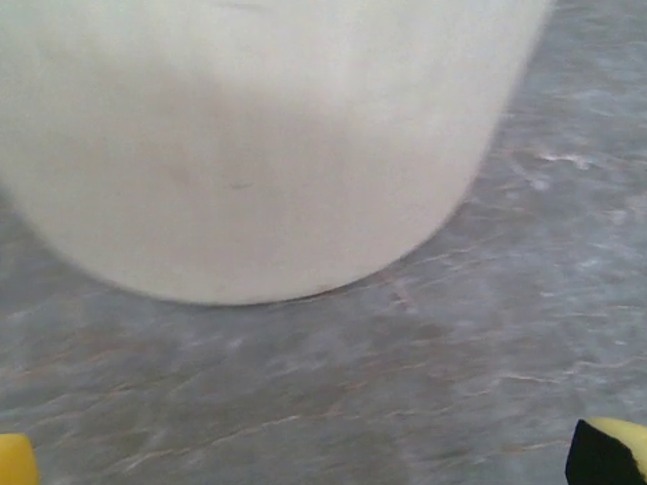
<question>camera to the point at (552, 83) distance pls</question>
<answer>The camera is 28.1 cm from the point at (552, 83).</answer>
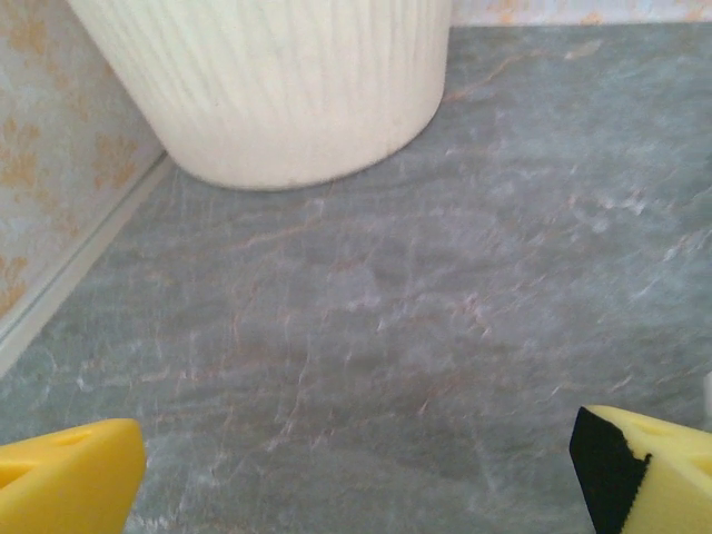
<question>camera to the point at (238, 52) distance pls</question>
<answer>The camera is 20.9 cm from the point at (238, 52).</answer>
